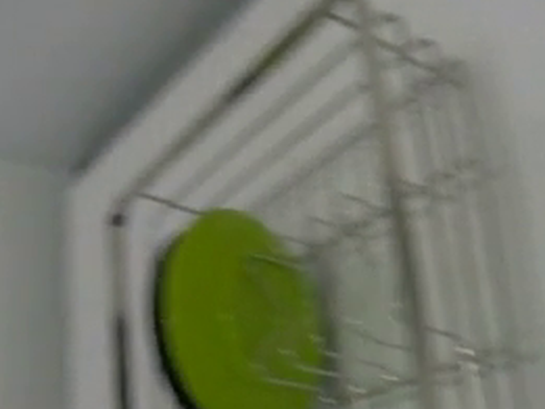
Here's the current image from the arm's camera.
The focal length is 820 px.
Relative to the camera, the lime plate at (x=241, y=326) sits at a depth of 18.6 inches.
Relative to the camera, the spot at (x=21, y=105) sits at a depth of 39.1 inches.
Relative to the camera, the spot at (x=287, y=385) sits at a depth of 19.4 inches.
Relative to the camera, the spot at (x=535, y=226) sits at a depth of 17.3 inches.
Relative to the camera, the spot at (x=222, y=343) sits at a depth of 18.1 inches.
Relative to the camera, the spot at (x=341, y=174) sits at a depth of 22.7 inches.
